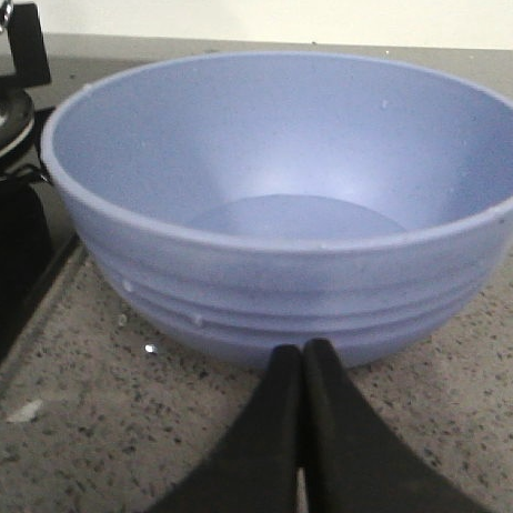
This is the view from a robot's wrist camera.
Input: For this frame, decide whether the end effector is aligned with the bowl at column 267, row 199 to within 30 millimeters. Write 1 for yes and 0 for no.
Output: 1
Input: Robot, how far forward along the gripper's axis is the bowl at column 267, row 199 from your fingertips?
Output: That'd be 141 millimeters.
